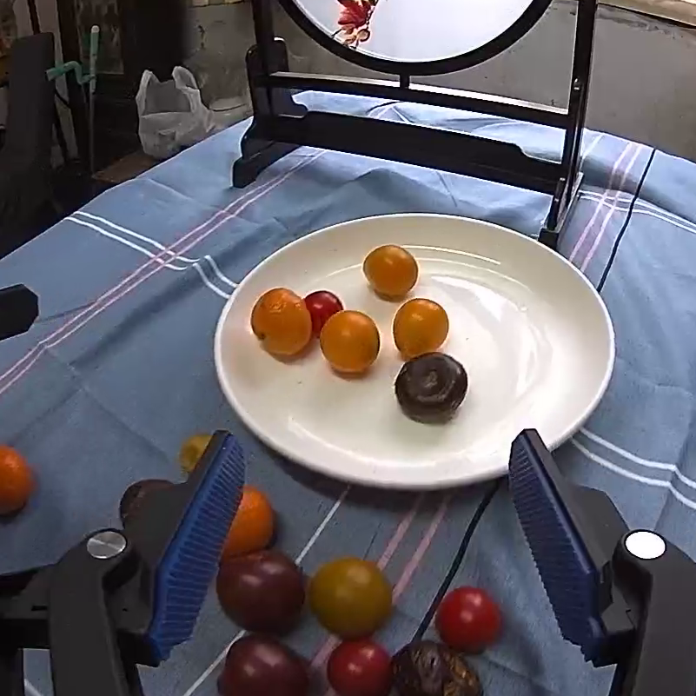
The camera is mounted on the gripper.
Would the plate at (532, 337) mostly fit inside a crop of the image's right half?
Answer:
yes
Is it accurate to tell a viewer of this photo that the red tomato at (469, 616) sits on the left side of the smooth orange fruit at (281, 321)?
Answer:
no
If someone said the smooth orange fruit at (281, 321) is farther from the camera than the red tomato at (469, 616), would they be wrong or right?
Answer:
right
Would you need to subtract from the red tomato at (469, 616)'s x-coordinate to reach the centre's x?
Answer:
yes
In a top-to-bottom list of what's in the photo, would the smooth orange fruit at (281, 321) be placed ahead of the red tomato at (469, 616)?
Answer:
yes
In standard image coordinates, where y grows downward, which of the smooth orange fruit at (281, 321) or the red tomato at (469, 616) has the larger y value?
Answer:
the red tomato
